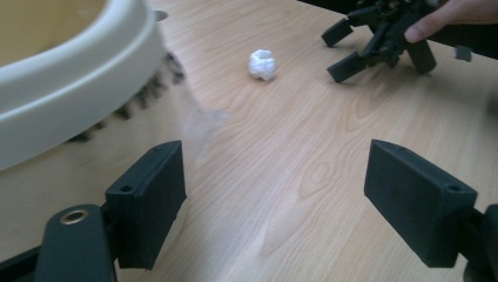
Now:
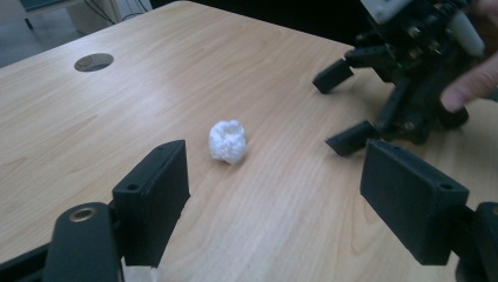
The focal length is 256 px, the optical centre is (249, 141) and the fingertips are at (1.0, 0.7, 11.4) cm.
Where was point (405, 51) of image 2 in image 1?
[387, 3]
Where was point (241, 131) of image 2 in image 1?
[273, 58]
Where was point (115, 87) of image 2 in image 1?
[172, 32]
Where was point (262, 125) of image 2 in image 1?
[286, 61]
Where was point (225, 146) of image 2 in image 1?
[261, 64]
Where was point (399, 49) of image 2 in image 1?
[383, 2]
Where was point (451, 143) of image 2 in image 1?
[421, 83]
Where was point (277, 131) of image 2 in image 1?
[297, 65]
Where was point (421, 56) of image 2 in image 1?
[397, 6]
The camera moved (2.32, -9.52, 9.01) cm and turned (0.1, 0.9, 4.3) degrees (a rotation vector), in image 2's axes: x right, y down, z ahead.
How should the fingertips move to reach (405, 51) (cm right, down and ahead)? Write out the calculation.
In image 1: (387, 3)
Lens distortion: small
Without the rotation = (387, 3) rotated by (-0.1, -0.9, -4.3) degrees = (371, -5)
Shift in y = -5 - 51 = -56 px
Pixels from centre = -5 - 141 = -146 px
Depth = (focal length · move down - pixels from centre · move ahead) / shift = (256 · (-9.52) - (-146) · 9.01) / (-56) = (-2437.12 - (-1315.46)) / (-56) = -1121.66 / (-56) = 20.0 cm
Right of the camera ≈ 12.4 cm
Down from the camera ≈ -7.1 cm
From the fingertips = (right, down, depth) - fingertips = (12.4, -7.1, 20.0) - (1.0, 0.7, 11.4) = (11.4, -7.8, 8.6) cm
Is that point where the fingertips would close? no
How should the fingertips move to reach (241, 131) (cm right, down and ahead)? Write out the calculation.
In image 1: (273, 58)
Lens distortion: small
Without the rotation = (273, 58) rotated by (-0.1, -0.9, -4.3) degrees = (263, 57)
Shift in y = 57 - 131 = -74 px
Pixels from centre = 57 - 141 = -84 px
Depth = (focal length · move down - pixels from centre · move ahead) / shift = (256 · (-9.52) - (-84) · 9.01) / (-74) = (-2437.12 - (-756.84)) / (-74) = -1680.28 / (-74) = 22.7 cm
Right of the camera = (x - centre x) · depth / focal length = (241 - 249) · 22.7 / 256 = -0.7 cm
Down from the camera = (y - centre y) · depth / focal length = (131 - 141) · 22.7 / 256 = -0.9 cm
From the fingertips = (right, down, depth) - fingertips = (-0.7, -0.9, 22.7) - (1.0, 0.7, 11.4) = (-1.7, -1.6, 11.3) cm
Is that point where the fingertips would close? no
